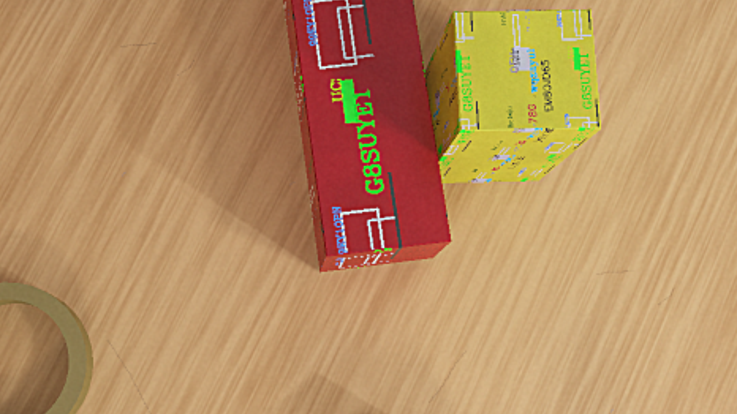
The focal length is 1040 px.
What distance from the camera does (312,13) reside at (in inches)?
23.76

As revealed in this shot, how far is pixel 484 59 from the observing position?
546 millimetres

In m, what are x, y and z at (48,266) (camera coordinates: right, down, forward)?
(-0.198, 0.037, 0.628)

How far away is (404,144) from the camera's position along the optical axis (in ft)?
1.948

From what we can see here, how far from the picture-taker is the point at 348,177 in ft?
1.926

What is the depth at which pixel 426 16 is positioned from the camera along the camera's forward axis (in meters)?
0.683

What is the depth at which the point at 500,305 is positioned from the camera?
2.136ft

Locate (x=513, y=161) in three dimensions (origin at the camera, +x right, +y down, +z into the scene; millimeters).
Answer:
(84, -26, 611)

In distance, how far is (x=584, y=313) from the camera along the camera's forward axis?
655mm

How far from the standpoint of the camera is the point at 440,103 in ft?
1.945

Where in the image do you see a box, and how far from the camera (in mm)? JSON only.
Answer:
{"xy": [361, 95], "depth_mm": 597}
